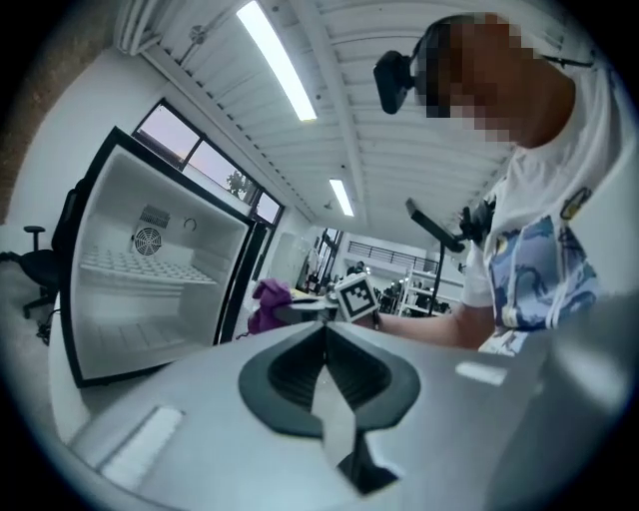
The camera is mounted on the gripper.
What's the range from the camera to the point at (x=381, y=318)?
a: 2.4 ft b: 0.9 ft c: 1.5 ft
b
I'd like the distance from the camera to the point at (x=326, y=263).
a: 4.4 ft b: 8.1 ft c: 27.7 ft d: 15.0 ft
d
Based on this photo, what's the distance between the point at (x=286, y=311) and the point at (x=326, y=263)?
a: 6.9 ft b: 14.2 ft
b
